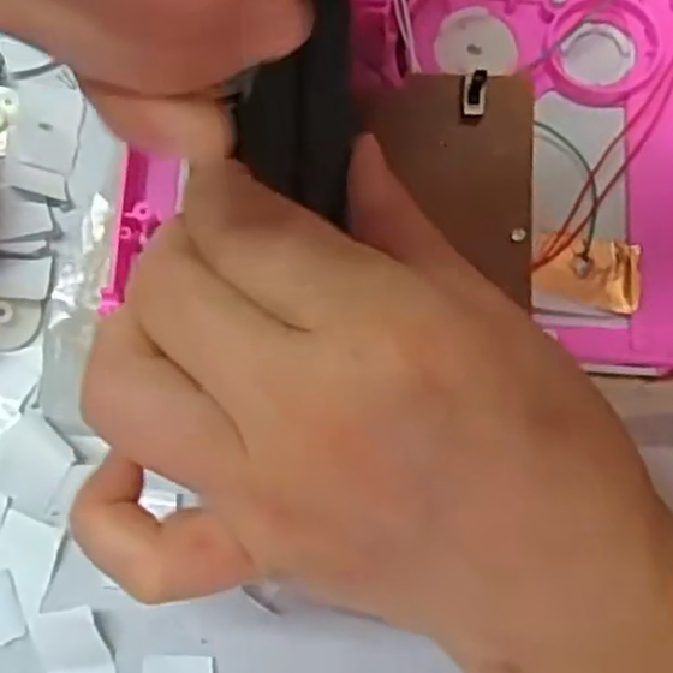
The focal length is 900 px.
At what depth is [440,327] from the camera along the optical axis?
7.01 inches

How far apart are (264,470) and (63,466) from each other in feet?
0.368

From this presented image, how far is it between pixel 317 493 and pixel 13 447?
0.405 ft

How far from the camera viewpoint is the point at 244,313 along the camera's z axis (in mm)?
181

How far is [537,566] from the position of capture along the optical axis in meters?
0.192

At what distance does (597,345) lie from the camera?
0.256 meters

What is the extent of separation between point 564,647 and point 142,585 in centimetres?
8.7

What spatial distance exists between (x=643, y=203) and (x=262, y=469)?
143 mm

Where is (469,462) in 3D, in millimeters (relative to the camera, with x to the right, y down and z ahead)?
(25, 24, 182)

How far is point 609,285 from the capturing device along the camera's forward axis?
10.21 inches

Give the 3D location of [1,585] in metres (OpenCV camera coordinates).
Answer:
(-0.100, 0.074, 0.262)

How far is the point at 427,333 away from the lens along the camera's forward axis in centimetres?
17.6

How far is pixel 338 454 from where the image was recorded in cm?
17.9

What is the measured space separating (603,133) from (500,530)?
13.4 centimetres

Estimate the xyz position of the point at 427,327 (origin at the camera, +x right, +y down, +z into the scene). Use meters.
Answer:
(0.016, -0.002, 0.177)

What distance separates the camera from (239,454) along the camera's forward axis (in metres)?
0.181

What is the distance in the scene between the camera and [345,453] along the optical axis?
0.178 meters
